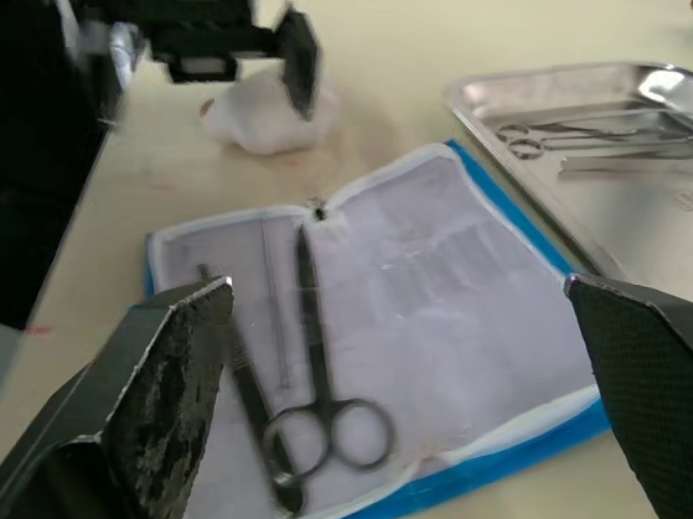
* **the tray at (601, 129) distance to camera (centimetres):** 34
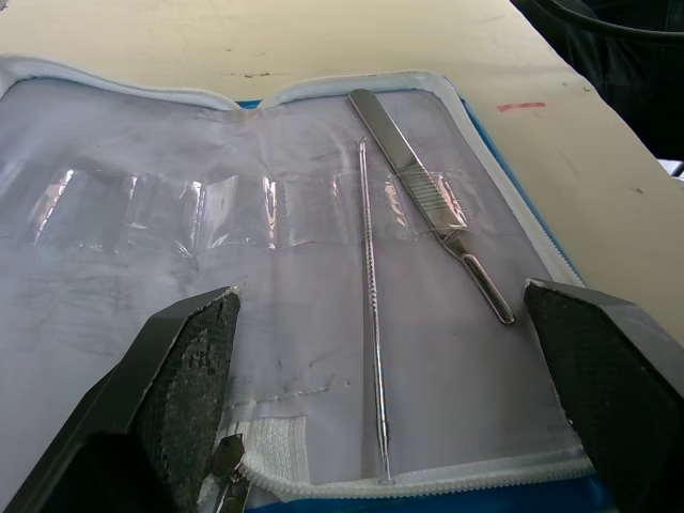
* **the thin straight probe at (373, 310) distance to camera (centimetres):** 10
